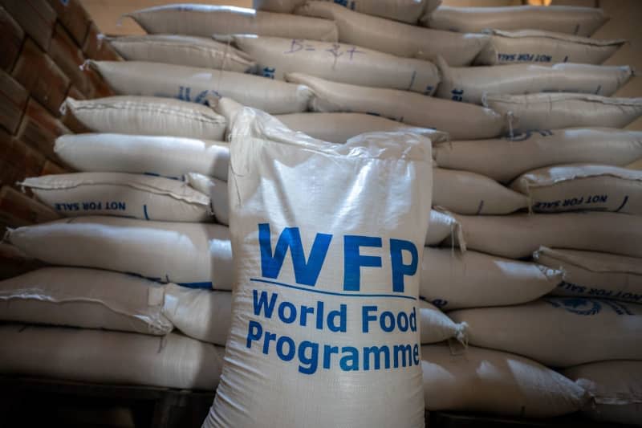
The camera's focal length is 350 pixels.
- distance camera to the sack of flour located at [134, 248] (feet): 3.7
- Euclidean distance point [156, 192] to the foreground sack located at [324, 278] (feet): 2.4
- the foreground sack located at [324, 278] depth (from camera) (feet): 2.6
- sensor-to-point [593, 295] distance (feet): 4.2
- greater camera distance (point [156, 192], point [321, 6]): point [321, 6]
